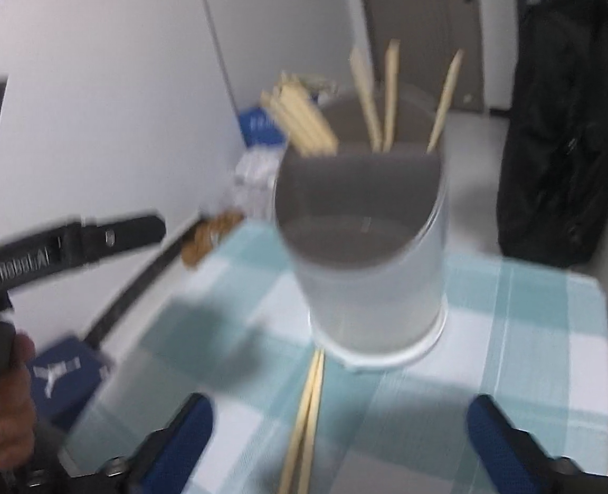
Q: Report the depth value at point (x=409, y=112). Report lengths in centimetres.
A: Looks like 20.0 cm.
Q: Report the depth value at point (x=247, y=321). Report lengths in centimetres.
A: Looks like 30.7 cm.
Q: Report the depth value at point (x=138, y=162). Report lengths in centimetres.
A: Looks like 105.6 cm.
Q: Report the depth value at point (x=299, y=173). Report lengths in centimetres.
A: Looks like 22.6 cm.
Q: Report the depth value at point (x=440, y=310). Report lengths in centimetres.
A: Looks like 23.8 cm.
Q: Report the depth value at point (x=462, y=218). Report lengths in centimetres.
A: Looks like 105.2 cm.
